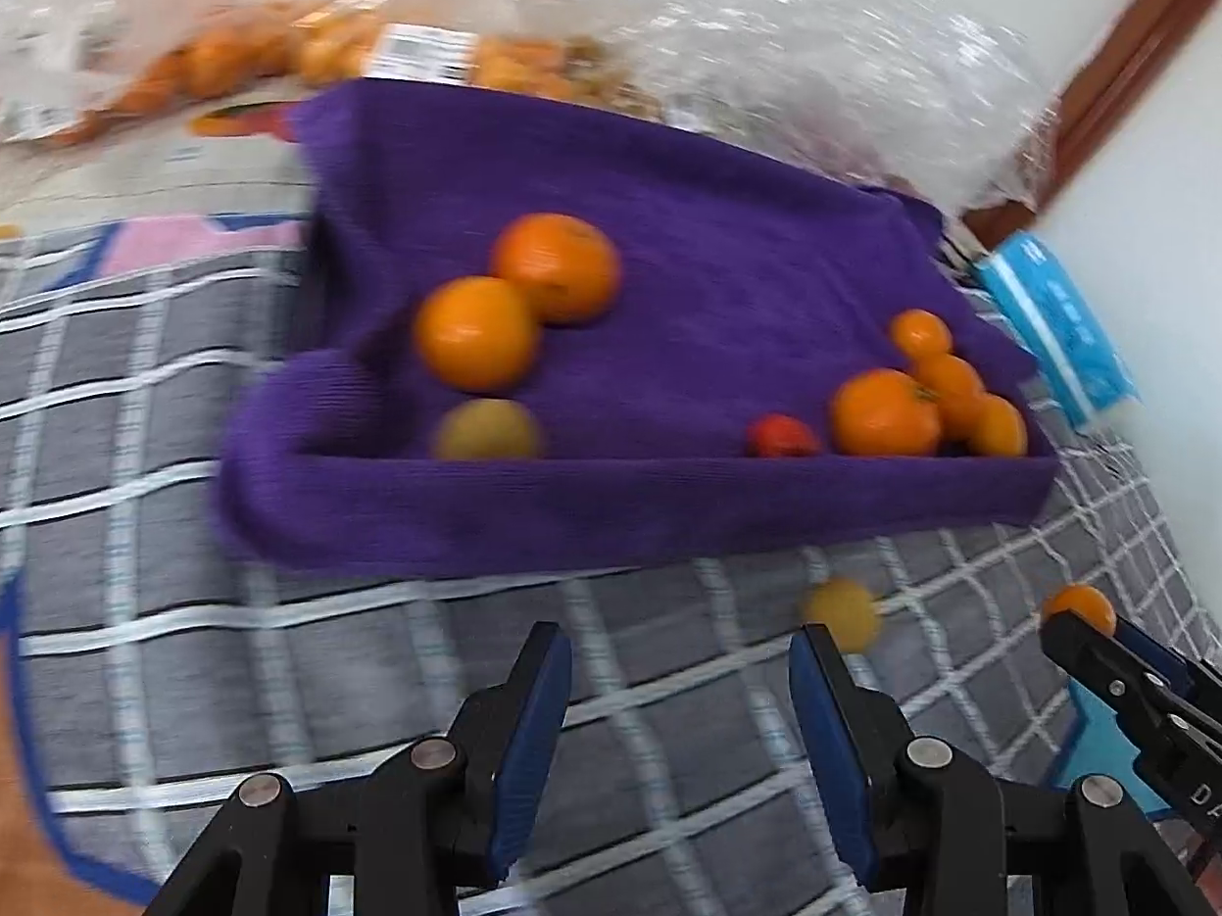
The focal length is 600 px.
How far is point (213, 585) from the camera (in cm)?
11.0
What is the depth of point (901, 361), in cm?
28.5
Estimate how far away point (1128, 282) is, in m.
0.502
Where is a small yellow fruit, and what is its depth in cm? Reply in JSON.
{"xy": [844, 611], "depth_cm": 18.0}
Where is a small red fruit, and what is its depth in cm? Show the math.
Position in the image: (785, 438)
Endpoints: (748, 436), (816, 436)
Apparent size = 816 − 748 = 68 px
Actual size ≈ 2.3 cm
Distance from the camera = focal length × actual size / apparent size = 600 × 2.3 / 68 = 20.3 cm
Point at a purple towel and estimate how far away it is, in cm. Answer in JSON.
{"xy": [692, 511], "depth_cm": 16.0}
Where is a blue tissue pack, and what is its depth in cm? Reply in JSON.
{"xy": [1059, 325], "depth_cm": 37.1}
